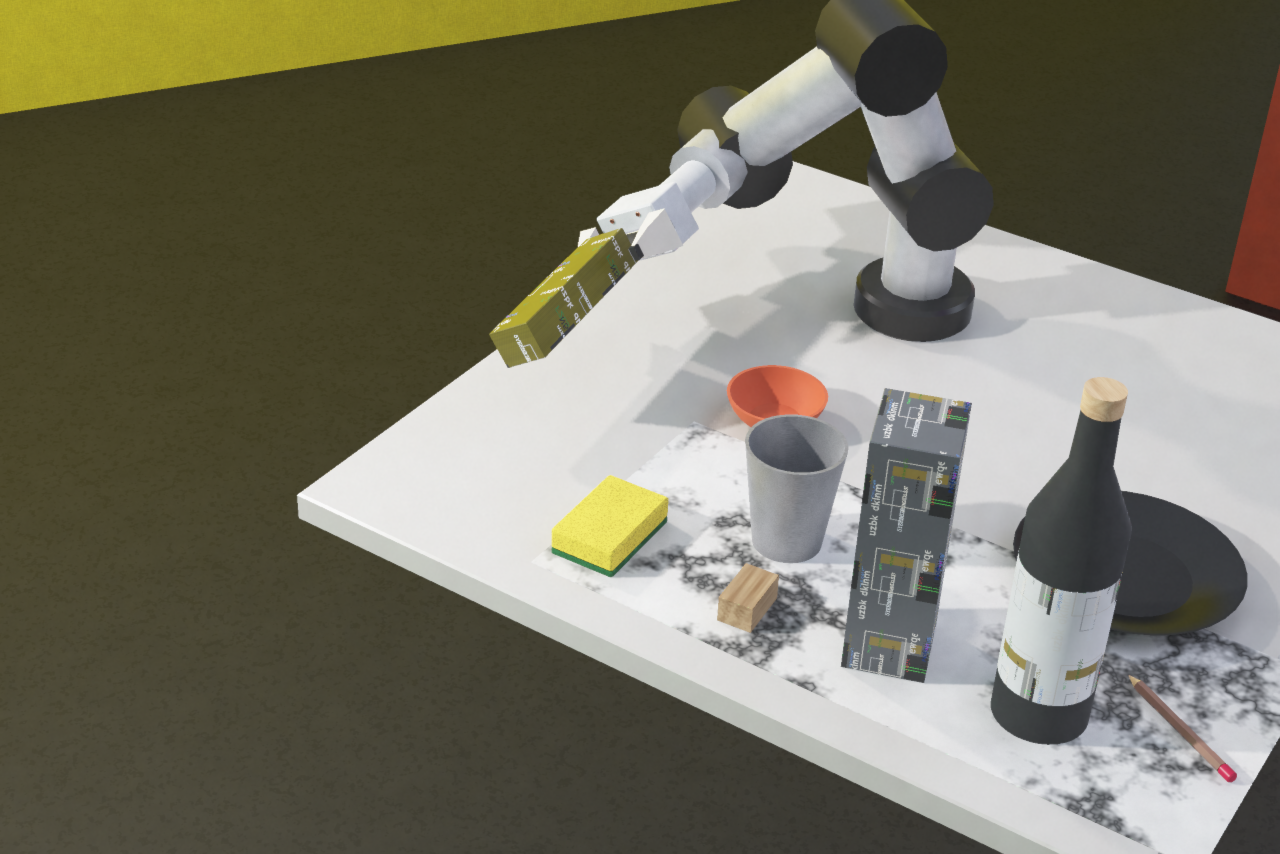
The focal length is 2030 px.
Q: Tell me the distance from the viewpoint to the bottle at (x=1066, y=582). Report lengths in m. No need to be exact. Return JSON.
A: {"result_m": 1.5}
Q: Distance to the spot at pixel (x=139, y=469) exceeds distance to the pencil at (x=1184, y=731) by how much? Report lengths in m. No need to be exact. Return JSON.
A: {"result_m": 1.7}
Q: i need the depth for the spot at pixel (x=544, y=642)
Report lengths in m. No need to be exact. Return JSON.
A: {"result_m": 2.9}
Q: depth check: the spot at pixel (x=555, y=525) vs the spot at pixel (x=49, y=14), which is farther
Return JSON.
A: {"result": "spot at pixel (x=49, y=14)"}
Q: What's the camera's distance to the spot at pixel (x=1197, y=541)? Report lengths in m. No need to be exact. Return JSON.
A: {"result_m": 1.7}
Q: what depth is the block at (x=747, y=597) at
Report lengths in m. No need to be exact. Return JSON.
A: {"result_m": 1.6}
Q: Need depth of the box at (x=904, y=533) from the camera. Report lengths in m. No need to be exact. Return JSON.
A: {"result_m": 1.5}
